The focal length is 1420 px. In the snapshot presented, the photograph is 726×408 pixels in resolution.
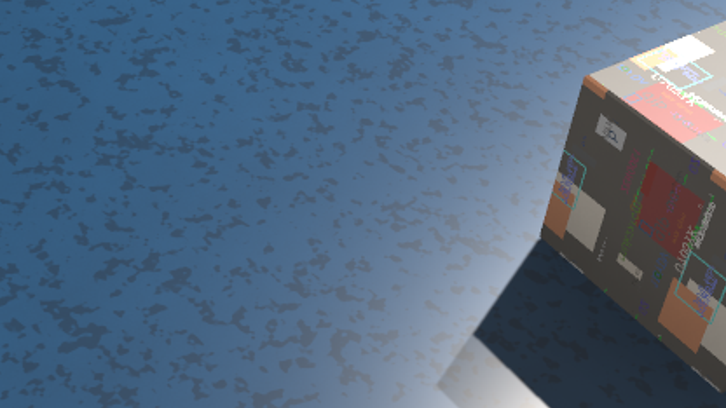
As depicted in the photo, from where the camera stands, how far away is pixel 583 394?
40.4 cm

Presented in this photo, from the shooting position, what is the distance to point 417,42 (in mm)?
525

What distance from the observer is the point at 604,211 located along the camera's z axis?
1.388ft

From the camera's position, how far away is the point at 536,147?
0.49m

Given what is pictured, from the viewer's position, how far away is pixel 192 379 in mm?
388

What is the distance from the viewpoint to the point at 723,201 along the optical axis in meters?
0.39

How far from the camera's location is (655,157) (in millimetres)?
399

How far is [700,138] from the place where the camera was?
39.3cm
